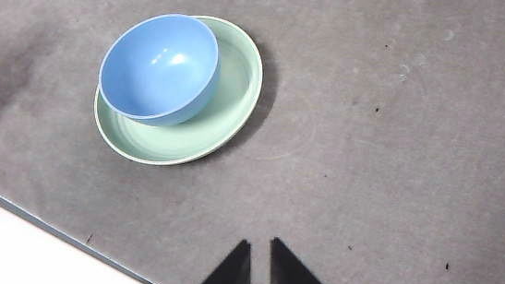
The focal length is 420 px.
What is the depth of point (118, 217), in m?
0.44
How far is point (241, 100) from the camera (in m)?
0.46
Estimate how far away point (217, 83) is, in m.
0.45
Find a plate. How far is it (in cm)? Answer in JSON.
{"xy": [180, 143], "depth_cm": 45.5}
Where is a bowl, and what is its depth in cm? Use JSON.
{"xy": [160, 69], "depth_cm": 49.3}
